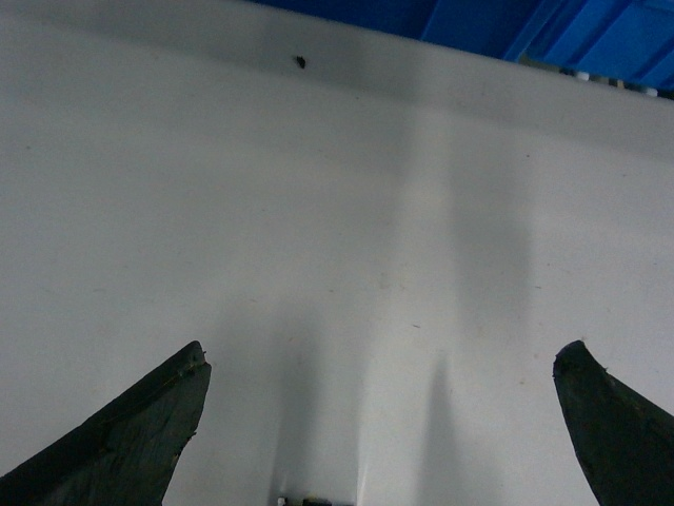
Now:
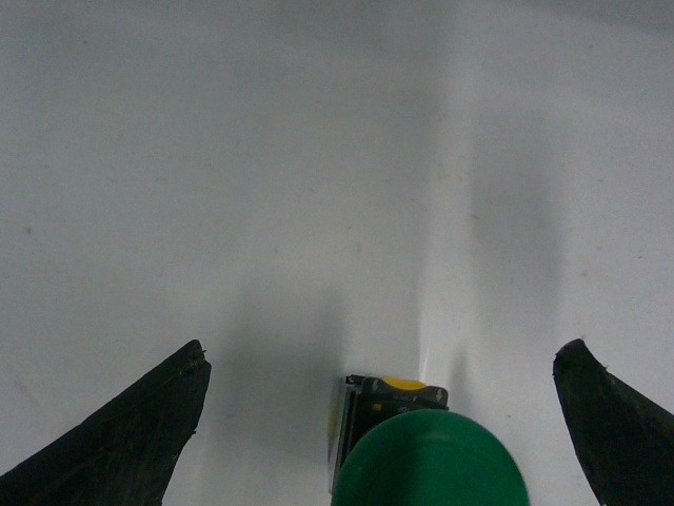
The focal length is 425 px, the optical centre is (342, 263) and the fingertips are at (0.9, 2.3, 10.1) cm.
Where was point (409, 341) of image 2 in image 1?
[346, 459]
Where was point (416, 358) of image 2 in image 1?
[353, 479]
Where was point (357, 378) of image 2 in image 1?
[289, 500]
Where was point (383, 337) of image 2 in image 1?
[321, 456]
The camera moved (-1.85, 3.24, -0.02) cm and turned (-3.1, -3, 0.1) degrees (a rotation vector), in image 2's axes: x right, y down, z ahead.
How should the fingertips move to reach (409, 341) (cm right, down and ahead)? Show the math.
Same point in image 1: (346, 459)
Lens distortion: small
Without the rotation = (346, 459) rotated by (3.1, 3, -0.1) degrees = (368, 432)
Disparity in y = 432 - 341 = 91 px
Pixels from centre = 432 - 263 = 169 px
Depth = (focal length · move down - pixels from centre · move ahead) / disparity = (425 · 3.24 - 169 · (-0.02)) / 91 = (1377 - (-3.38)) / 91 = 1380.38 / 91 = 15.2 cm
Right of the camera = (x - centre x) · depth / focal length = (409 - 342) · 15.2 / 425 = 2.4 cm
Down from the camera = (y - centre y) · depth / focal length = (341 - 263) · 15.2 / 425 = 2.8 cm
Offset = (right, down, depth) - fingertips = (2.4, 2.8, 15.2) - (0.9, 2.3, 10.1) = (1.5, 0.5, 5.1) cm
Is that point where the fingertips would close? no
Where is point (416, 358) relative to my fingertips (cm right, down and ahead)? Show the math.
Same point in image 1: (353, 479)
Lens distortion: small
Without the rotation = (353, 479) rotated by (3.1, 3, -0.1) degrees = (375, 451)
Disparity in y = 451 - 358 = 93 px
Pixels from centre = 451 - 263 = 188 px
Depth = (focal length · move down - pixels from centre · move ahead) / disparity = (425 · 3.24 - 188 · (-0.02)) / 93 = (1377 - (-3.76)) / 93 = 1380.76 / 93 = 14.8 cm
Right of the camera = (x - centre x) · depth / focal length = (416 - 342) · 14.8 / 425 = 2.6 cm
Down from the camera = (y - centre y) · depth / focal length = (358 - 263) · 14.8 / 425 = 3.3 cm
Offset = (right, down, depth) - fingertips = (2.6, 3.3, 14.8) - (0.9, 2.3, 10.1) = (1.7, 1.0, 4.7) cm
Is that point where the fingertips would close? no
